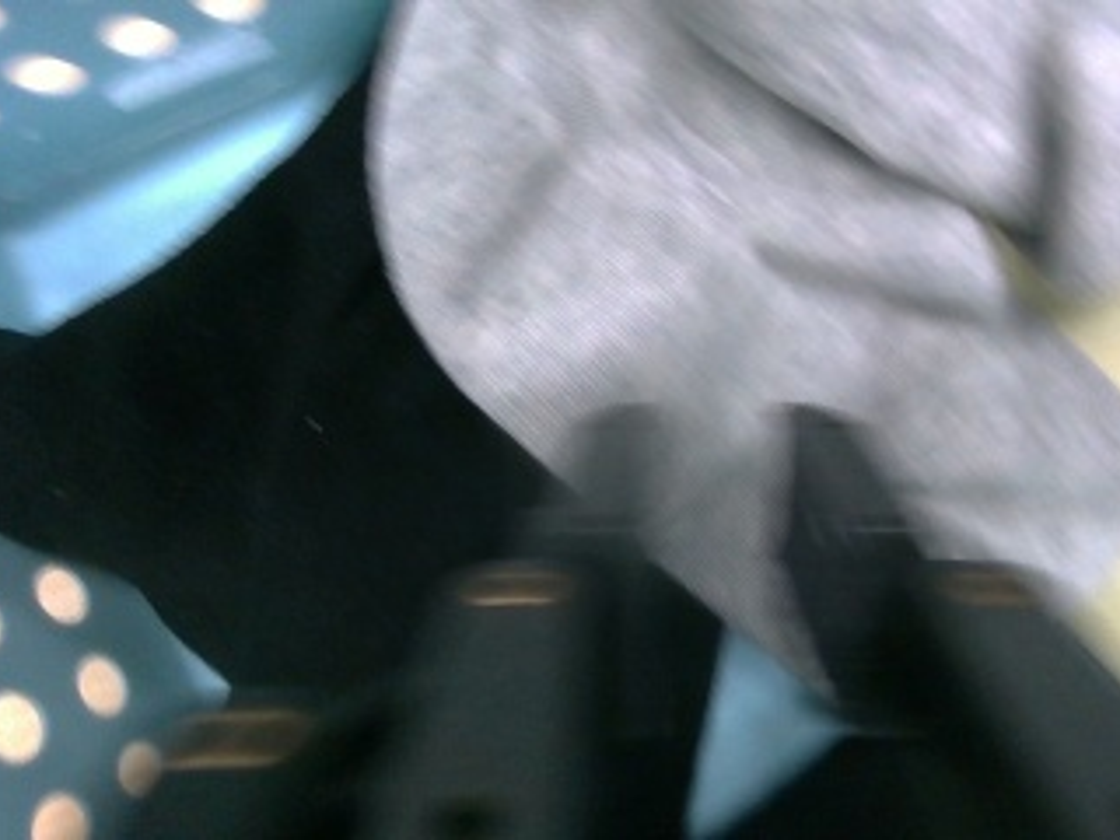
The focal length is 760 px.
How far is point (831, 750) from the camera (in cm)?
13.8
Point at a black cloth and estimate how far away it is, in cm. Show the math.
Position in the image: (229, 456)
Edges: (136, 286), (354, 677)
Size in pixels = √((354 − 136)² + (677 − 286)²) = 448 px
Actual size ≈ 6.9 cm
Distance = focal length × actual size ÷ size in pixels = 760 × 6.9 ÷ 448 = 11.7 cm
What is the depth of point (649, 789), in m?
0.135
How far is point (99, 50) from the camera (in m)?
0.117
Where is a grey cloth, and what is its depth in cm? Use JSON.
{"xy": [740, 264], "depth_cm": 10.6}
